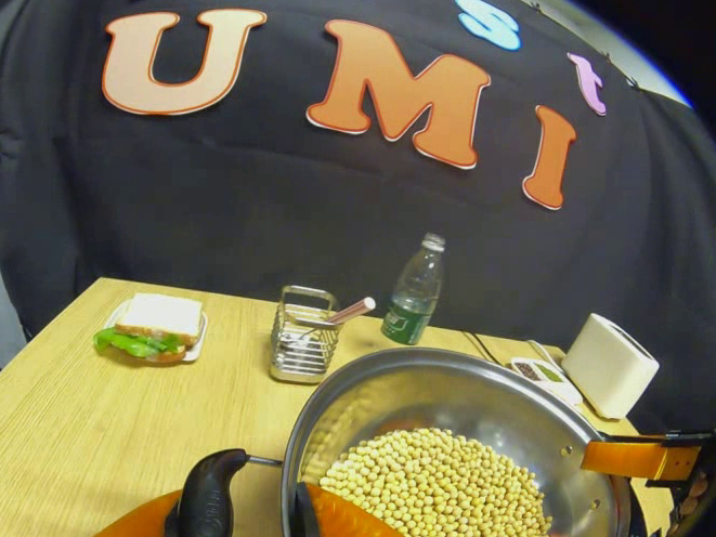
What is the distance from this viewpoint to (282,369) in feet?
1.348

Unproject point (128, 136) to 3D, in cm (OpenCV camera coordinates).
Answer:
(-41.3, -32.0, 52.9)

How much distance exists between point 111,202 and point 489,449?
778 millimetres

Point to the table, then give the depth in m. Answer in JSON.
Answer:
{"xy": [68, 414], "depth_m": 0.214}

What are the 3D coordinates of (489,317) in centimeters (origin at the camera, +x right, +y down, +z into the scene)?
(35.9, 13.0, 87.8)

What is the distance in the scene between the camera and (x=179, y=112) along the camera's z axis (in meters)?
0.544

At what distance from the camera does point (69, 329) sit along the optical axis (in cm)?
33.6

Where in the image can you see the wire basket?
(301, 343)

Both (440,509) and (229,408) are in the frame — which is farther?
(229,408)

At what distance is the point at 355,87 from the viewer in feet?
2.030

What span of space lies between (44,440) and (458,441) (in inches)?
14.72

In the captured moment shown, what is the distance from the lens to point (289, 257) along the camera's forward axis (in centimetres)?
71.7

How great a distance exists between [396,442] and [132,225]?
673 millimetres

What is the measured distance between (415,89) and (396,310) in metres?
0.522

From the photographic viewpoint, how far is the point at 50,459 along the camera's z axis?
15.6 centimetres

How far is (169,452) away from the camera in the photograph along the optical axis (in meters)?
0.236

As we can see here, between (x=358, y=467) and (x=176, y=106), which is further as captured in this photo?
(x=176, y=106)

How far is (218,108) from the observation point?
0.567 m

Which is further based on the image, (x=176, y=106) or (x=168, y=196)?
(x=168, y=196)
